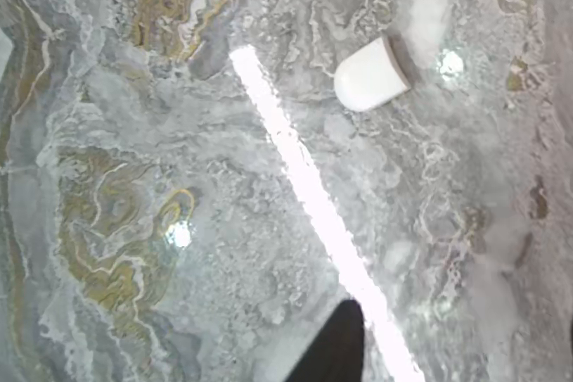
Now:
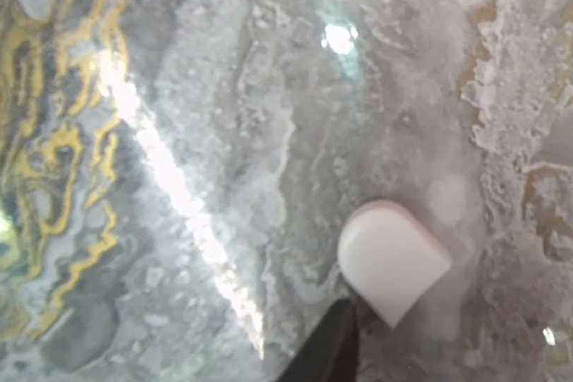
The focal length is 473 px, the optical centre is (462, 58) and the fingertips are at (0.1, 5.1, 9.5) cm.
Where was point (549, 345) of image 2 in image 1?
[506, 75]
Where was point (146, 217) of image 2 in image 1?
out of view
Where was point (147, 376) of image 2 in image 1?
[243, 85]
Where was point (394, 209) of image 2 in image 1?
out of view
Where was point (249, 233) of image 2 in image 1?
out of view
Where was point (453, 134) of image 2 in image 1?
out of view
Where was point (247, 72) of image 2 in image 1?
out of view
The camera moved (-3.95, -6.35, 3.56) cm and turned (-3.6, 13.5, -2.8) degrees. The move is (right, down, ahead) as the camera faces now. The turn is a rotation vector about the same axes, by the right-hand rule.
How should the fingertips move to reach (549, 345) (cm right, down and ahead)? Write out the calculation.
In image 1: (506, 75)
Lens distortion: small
Without the rotation = (506, 75) rotated by (3.6, -13.5, 2.8) degrees = (394, 45)
Shift in y = 45 − 345 = -300 px
Pixels from centre = 45 − 58 = -13 px
Depth = (focal length × move down − pixels from centre × move ahead) / shift = (473 × (-6.35) − (-13) × 3.56) / (-300) = (-3003.55 − (-46.28)) / (-300) = -2957.27 / (-300) = 9.9 cm
Right of the camera ≈ 1.8 cm
Down from the camera ≈ 5.6 cm
From the fingertips = (right, down, depth) − fingertips = (1.8, 5.6, 9.9) − (0.1, 5.1, 9.5) = (1.7, 0.5, 0.4) cm
Between the fingers? yes
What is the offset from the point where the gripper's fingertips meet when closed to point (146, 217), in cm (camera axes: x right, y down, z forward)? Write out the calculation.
In image 1: out of view, so can't triangulate
Estimated depth ≈ 9.2 cm
Right of the camera ≈ -6.2 cm
Down from the camera ≈ 2.9 cm
From the fingertips = (right, down, depth) − fingertips = (-6.2, 2.9, 9.2) − (0.1, 5.1, 9.5) = (-6.3, -2.2, -0.3) cm
Between the fingers? no
